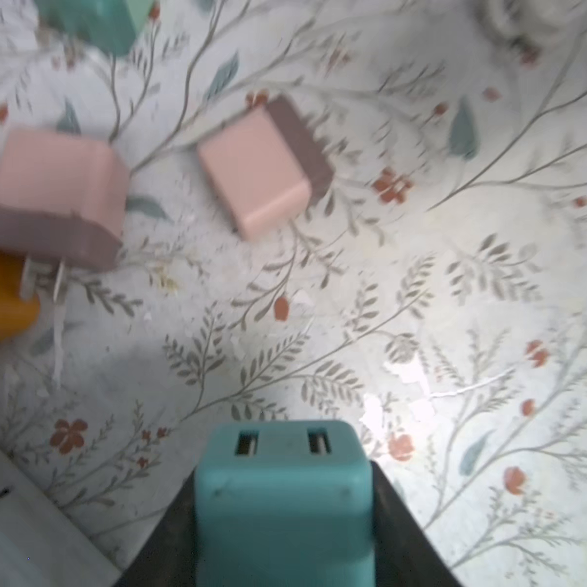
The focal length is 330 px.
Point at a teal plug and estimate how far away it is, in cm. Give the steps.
Position in the image: (282, 478)
Endpoints: (195, 506), (372, 503)
Size in pixels = √((372 − 195)² + (506 − 503)²) = 177 px
True size ≈ 3.9 cm
Depth = focal length × true size ÷ size in pixels = 330 × 3.9 ÷ 177 = 7.3 cm
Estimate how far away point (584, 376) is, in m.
0.162
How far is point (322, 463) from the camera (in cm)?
7.4
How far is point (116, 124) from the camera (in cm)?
15.4
